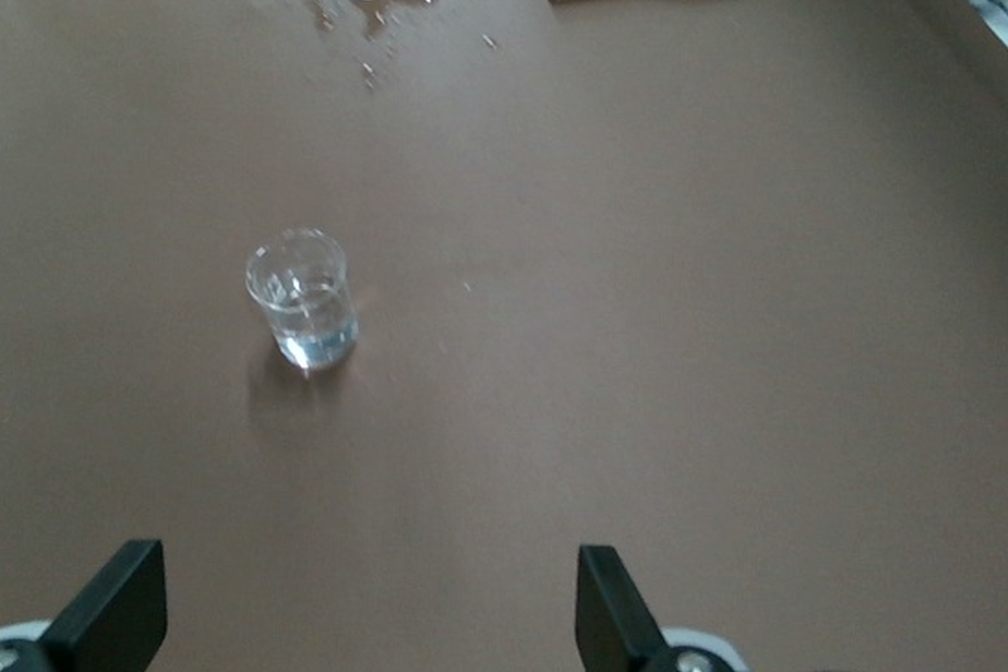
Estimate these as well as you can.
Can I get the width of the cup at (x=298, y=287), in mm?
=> approximately 52 millimeters
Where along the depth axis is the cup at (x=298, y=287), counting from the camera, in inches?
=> approximately 16.0 inches
